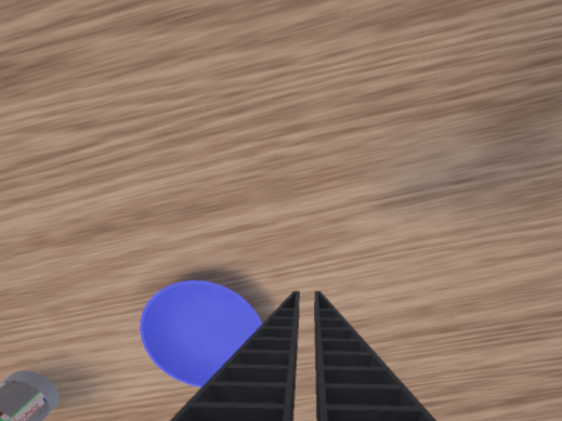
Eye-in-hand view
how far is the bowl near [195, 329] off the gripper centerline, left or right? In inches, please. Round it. Left by 4in.
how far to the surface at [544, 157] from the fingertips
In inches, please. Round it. 9in.
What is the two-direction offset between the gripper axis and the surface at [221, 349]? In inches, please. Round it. Left by 3in, down by 5in.
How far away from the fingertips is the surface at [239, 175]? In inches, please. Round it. 6in.
